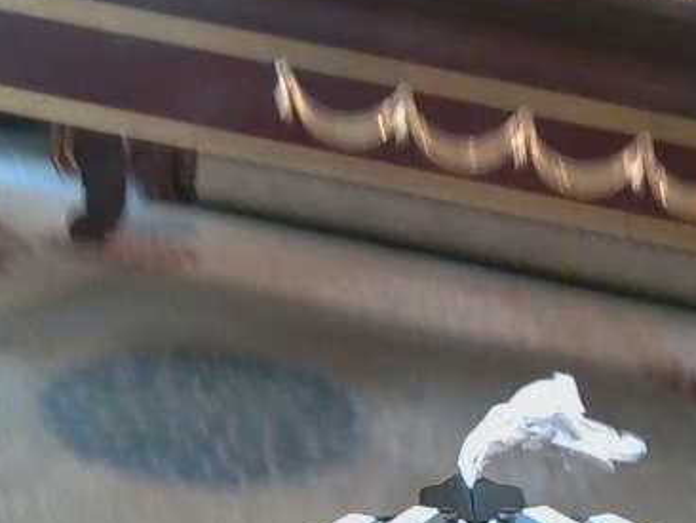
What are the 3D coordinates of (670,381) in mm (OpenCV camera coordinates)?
(576, 213, 1268)

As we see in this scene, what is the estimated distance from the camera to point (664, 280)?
1.841 metres

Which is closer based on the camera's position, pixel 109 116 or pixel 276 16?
pixel 276 16

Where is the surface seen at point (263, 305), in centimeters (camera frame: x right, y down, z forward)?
(-14.5, 7.9, 132.7)

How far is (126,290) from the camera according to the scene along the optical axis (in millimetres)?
1287

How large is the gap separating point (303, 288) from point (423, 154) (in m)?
0.817

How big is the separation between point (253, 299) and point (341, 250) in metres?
0.566

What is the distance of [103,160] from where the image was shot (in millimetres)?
1524

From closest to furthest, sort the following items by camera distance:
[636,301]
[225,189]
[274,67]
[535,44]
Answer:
[535,44] < [274,67] < [636,301] < [225,189]

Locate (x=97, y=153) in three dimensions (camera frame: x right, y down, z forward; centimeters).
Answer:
(-47.7, -20.5, 151.8)

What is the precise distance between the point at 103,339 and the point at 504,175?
631mm

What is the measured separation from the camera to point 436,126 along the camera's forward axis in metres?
0.690

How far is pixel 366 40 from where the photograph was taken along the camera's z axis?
684 mm

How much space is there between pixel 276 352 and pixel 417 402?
0.231 metres

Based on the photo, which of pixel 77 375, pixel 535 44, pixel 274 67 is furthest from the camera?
pixel 77 375

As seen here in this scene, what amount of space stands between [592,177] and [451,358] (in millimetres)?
592

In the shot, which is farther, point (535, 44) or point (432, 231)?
point (432, 231)

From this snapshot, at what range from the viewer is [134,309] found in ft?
3.953

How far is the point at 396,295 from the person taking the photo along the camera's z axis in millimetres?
1556

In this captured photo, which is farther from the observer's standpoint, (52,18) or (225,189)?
(225,189)

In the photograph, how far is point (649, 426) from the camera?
104.1cm

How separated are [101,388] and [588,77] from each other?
2.103 ft

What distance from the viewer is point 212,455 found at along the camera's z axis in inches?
30.78
